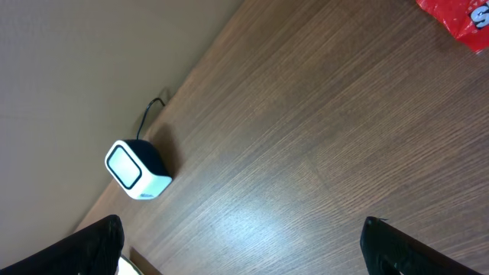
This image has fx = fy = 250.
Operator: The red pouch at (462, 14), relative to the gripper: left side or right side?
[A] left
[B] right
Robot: B
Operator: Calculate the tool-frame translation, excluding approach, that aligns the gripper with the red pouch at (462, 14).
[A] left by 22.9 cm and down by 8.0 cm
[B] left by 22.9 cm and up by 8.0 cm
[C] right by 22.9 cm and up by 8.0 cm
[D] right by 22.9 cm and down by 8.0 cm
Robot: C
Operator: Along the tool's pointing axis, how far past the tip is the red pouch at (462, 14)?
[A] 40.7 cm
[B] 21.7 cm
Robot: B
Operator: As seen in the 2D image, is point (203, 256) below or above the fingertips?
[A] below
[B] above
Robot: A
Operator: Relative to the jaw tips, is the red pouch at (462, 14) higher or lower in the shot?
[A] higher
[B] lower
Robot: A
